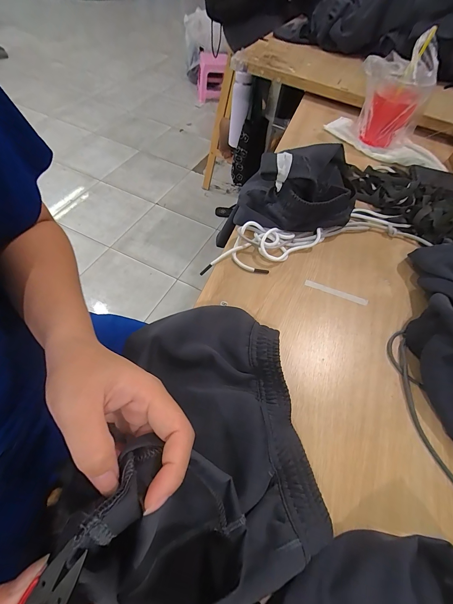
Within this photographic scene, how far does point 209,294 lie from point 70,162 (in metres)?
2.004

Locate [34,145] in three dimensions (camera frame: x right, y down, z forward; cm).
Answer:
(-19.2, -15.7, 28.2)

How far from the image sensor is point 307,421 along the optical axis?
33.4 cm

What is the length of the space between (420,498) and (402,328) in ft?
0.688

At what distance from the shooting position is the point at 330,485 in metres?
0.299

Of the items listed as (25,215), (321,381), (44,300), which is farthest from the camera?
(321,381)

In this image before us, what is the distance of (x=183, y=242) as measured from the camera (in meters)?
1.534

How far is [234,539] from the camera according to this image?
214 mm

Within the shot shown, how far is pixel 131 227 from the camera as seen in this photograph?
5.058ft

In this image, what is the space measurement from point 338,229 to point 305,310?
18.7 centimetres

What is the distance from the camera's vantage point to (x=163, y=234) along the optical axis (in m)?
1.555

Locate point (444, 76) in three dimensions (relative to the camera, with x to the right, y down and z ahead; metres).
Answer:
(0.623, -0.646, 0.804)

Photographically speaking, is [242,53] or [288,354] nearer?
[288,354]

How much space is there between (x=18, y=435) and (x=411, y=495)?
41.7 centimetres

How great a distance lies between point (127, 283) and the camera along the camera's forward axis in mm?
1353

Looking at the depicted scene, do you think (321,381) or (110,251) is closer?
(321,381)

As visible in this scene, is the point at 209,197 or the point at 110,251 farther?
the point at 209,197

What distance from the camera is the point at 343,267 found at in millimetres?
464

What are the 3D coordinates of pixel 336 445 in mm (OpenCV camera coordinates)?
(127, 165, 323)

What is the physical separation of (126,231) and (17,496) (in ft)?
4.659

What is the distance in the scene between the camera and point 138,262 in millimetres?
1412

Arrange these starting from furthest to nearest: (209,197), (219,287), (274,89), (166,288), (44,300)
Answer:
(209,197)
(166,288)
(274,89)
(219,287)
(44,300)

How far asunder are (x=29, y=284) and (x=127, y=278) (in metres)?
1.153
